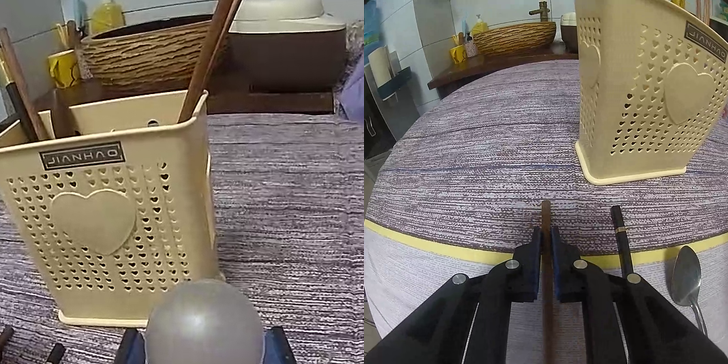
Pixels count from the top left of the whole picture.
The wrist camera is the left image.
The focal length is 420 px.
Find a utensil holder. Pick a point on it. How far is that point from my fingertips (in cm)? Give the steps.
Where the fingertips would meet: pixel (207, 348), depth ≈ 12.9 cm
Utensil holder: pixel (101, 208), depth ≈ 25.3 cm
Ahead = object depth - fingertip depth = 25.3 - 12.9 = 12.4 cm
Right of the fingertips ≈ -6.4 cm
Down from the fingertips ≈ -5.1 cm
Straight-line distance = sqrt(ahead^2 + right^2 + down^2) = sqrt(12.4^2 + (-6.4)^2 + (-5.1)^2) = 14.9 cm
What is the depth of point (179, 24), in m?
1.06
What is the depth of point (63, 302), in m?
0.32
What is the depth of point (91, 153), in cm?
23.1
